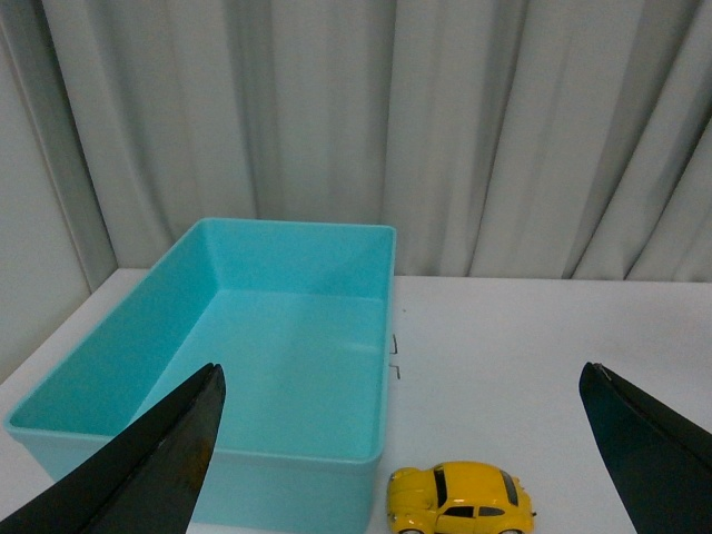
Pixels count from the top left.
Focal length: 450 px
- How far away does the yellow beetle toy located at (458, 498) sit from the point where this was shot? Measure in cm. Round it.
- around 30 centimeters
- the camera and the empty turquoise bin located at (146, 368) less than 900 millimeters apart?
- yes
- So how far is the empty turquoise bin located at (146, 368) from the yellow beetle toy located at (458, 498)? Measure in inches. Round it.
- around 12 inches
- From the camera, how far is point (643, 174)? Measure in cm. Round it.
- around 52 centimeters
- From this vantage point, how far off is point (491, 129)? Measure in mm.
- around 511 millimeters
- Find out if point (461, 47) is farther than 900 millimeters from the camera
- no
